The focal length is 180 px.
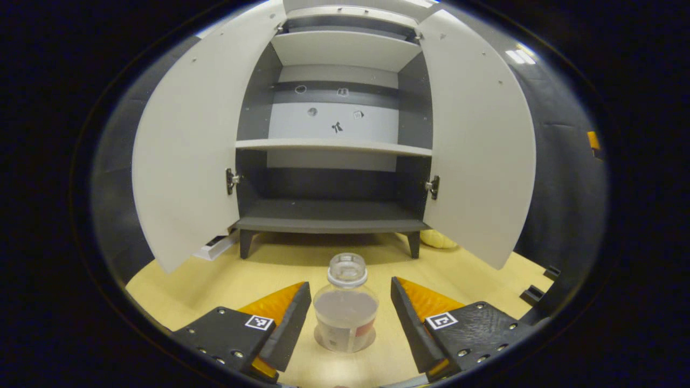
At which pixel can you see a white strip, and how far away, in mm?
[215, 248], 394 mm

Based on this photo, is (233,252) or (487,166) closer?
(487,166)

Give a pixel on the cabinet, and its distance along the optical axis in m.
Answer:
(334, 215), 0.444 m

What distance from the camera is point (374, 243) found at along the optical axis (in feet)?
1.811

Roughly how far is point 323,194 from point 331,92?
1.509 feet

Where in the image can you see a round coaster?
(322, 339)

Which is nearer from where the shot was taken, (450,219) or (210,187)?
(210,187)

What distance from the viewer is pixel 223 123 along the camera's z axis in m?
0.260

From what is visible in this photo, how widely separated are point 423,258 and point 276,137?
0.703 m

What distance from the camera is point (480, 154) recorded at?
0.233 meters

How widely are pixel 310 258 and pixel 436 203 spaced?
37.2cm

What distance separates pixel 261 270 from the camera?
0.369 meters

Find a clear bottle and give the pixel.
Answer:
[346,307]

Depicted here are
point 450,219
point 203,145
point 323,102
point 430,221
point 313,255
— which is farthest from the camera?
point 323,102

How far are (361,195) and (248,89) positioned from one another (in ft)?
1.796

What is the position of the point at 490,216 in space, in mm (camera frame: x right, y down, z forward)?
(245, 39, 213)

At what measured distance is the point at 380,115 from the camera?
2.006 ft

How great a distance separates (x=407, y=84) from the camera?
0.481m

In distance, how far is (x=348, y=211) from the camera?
1.578 ft

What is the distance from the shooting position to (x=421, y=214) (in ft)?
1.401

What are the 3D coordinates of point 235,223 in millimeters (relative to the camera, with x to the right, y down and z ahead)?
(-266, 74, 351)
